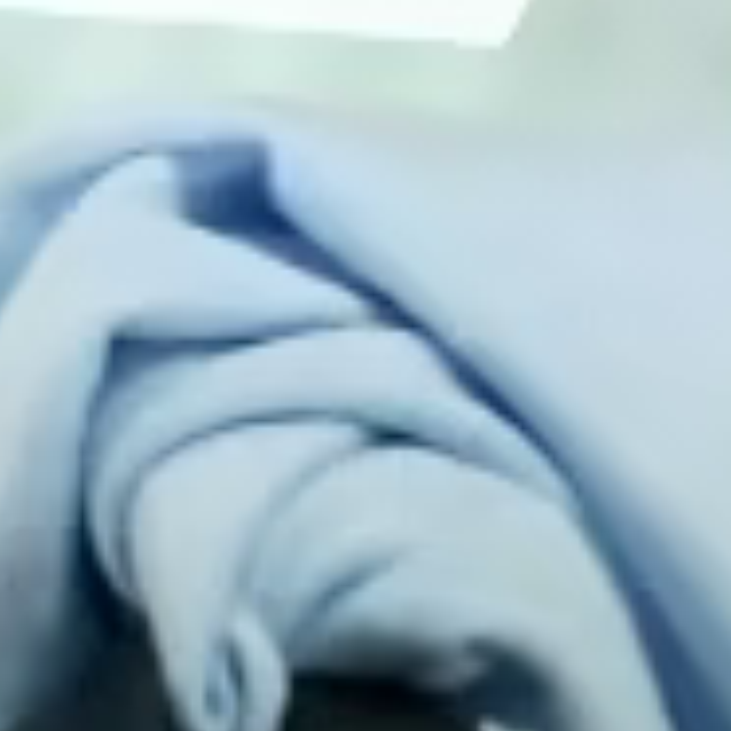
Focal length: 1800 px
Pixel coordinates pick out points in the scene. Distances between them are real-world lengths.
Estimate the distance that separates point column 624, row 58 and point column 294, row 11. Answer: Estimated: 13.9 centimetres.
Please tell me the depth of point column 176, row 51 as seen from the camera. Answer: 71.7 centimetres from the camera.
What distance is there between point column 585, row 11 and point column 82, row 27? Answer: Approximately 21.4 centimetres.
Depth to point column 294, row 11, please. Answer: Point column 294, row 11 sits about 70.7 centimetres away.
